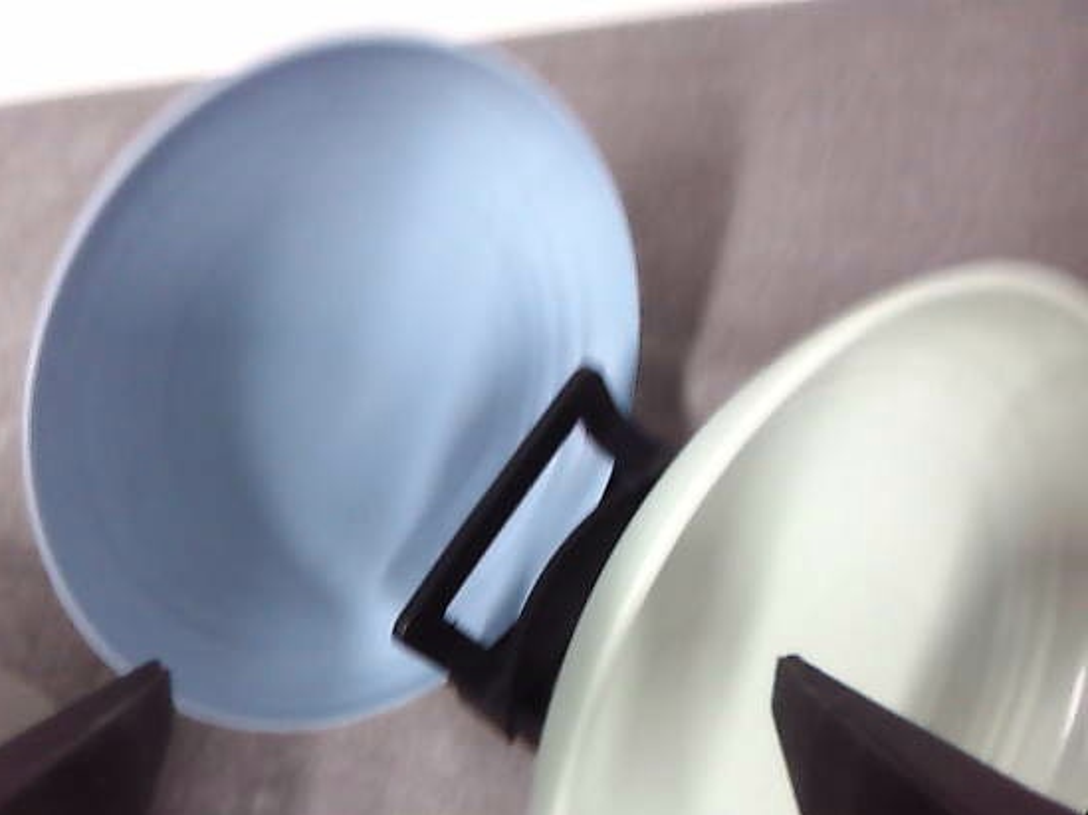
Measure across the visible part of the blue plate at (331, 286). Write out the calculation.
Physical size ≈ 19.2 cm
Edge pixels: (115, 665), (516, 67)
Size in pixels = √((516 − 115)² + (665 − 67)²) = 720 px
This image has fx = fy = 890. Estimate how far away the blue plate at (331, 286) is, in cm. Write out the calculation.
Distance = focal length × physical size ÷ size in pixels = 890 × 19.2 ÷ 720 = 23.7 cm
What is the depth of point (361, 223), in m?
0.259
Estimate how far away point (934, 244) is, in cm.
34.1
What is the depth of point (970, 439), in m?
0.208
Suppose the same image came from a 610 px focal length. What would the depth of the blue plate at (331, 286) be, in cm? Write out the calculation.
Distance = focal length × physical size ÷ size in pixels = 610 × 19.2 ÷ 720 = 16.3 cm
